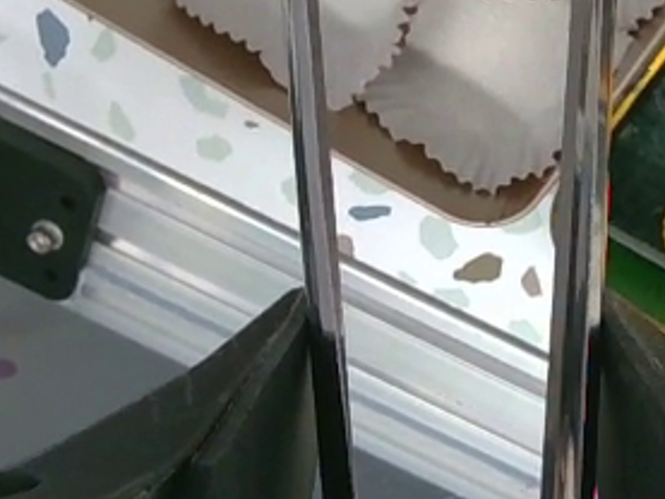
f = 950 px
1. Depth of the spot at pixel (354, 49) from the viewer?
281 mm
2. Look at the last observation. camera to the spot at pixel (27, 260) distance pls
403 mm
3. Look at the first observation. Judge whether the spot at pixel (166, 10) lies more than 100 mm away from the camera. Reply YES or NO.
YES
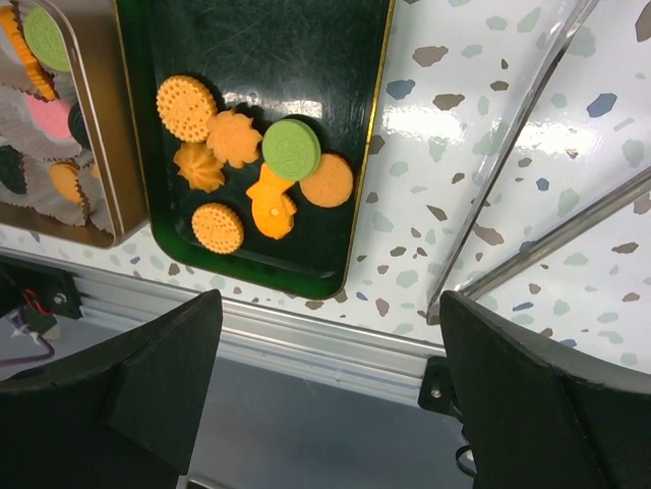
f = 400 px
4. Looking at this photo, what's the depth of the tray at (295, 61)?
266 mm
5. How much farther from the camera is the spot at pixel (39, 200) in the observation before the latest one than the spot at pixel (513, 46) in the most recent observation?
149 mm
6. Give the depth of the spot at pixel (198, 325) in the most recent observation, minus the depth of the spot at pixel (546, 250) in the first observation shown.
-211 mm
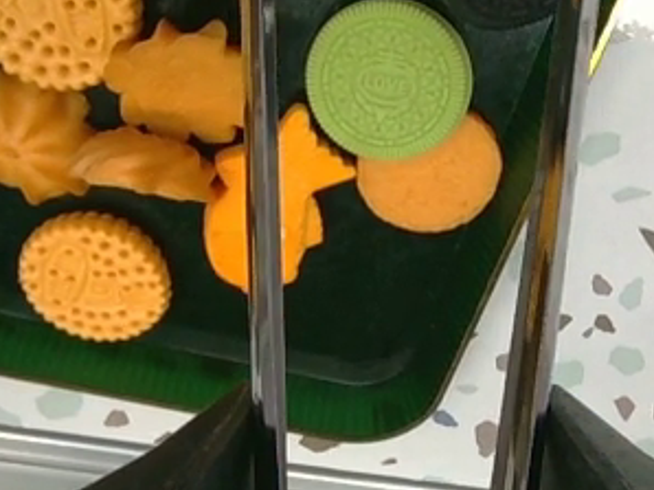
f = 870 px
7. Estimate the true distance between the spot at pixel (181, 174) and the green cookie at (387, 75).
62 mm
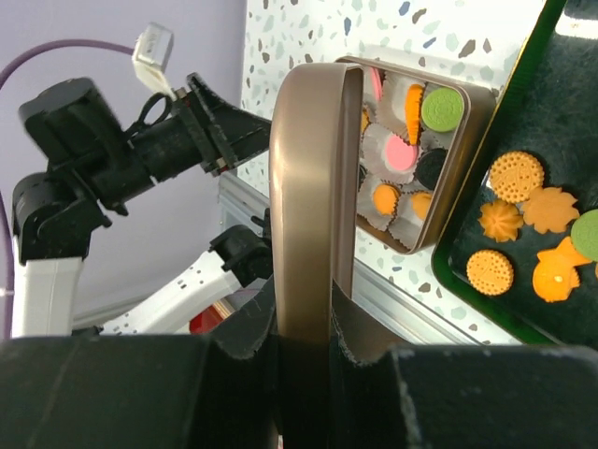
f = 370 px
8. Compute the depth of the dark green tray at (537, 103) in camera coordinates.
326 mm
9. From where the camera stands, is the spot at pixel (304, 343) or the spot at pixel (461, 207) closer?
the spot at pixel (304, 343)
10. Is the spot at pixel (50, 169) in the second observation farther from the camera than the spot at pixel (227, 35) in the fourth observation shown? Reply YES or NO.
NO
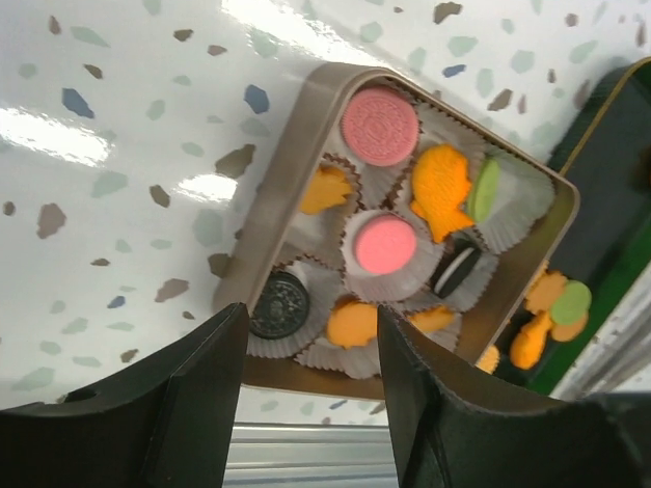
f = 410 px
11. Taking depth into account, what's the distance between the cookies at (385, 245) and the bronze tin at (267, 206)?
95 mm
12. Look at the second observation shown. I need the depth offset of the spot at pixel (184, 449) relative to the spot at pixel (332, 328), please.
-285 mm
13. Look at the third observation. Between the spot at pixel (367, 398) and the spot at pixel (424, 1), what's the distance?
147 mm
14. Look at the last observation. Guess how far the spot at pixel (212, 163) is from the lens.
227 mm
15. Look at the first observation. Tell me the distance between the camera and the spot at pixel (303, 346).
129 mm
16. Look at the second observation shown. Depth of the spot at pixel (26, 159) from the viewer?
354 mm
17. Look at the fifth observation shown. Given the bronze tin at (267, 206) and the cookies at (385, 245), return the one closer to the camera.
the bronze tin
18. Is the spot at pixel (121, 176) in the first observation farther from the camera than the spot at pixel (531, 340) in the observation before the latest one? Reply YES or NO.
YES
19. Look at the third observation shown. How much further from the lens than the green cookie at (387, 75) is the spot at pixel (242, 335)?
75 mm
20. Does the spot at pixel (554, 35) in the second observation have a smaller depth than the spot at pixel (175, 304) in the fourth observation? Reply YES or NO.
NO
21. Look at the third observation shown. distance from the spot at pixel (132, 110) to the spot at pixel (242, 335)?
98 mm
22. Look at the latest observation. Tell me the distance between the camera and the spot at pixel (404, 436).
96 mm
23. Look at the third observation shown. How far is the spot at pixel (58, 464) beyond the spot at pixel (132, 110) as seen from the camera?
112 mm
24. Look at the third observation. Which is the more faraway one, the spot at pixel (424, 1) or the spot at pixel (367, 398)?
the spot at pixel (367, 398)
